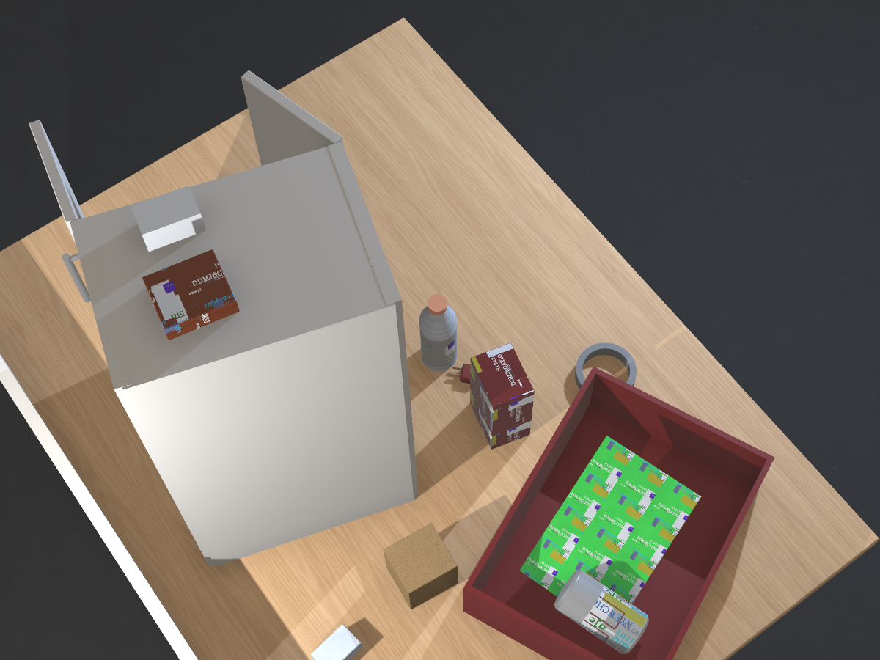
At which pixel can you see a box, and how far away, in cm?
(421, 565), 203.0 cm

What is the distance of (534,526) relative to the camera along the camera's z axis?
2142mm

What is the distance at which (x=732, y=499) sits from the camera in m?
2.157

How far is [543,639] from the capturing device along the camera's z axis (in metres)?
1.977

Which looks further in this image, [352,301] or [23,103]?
[23,103]

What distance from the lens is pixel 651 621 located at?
2072 millimetres

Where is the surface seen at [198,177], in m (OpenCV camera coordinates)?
(-0.422, -0.266, 2.443)

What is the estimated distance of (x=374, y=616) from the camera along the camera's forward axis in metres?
2.085

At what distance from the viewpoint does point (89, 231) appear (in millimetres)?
1642

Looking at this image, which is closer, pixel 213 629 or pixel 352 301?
pixel 352 301

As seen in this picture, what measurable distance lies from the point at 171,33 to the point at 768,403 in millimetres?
1775

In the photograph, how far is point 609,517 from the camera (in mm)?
2045

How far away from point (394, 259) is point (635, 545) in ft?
2.142

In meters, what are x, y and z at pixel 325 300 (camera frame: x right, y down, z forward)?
(-0.131, -0.034, 1.595)

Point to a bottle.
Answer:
(438, 334)

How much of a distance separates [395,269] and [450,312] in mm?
236

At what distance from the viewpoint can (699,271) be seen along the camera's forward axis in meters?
3.274

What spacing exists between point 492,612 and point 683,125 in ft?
5.902

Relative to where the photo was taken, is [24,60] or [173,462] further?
[24,60]
